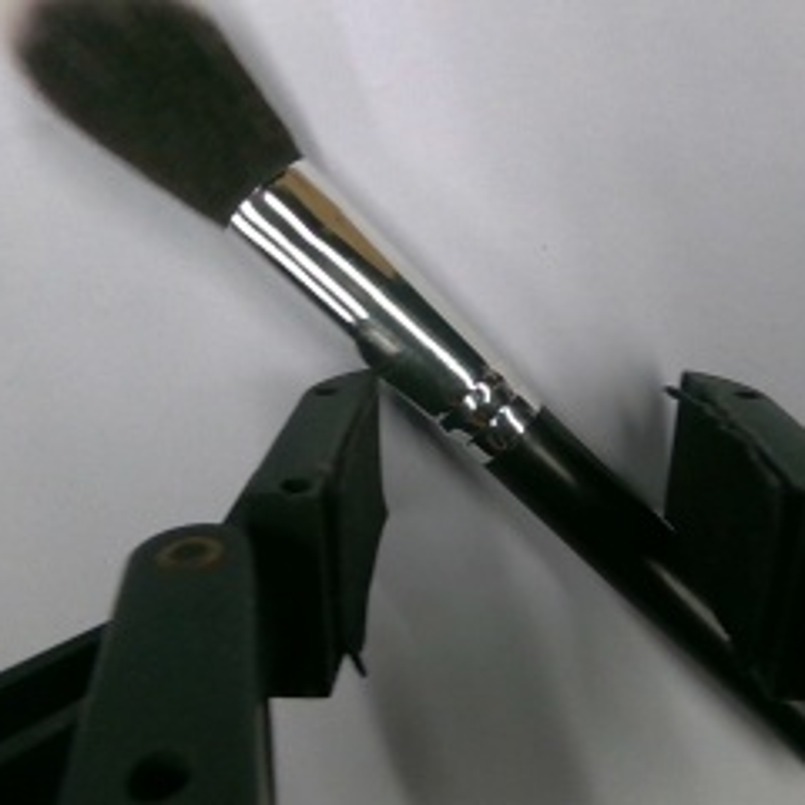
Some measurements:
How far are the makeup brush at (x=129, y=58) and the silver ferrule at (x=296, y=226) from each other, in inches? 1.3 in.
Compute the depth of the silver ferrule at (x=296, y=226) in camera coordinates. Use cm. 9.9 cm.
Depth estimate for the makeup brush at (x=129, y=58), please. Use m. 0.099 m.
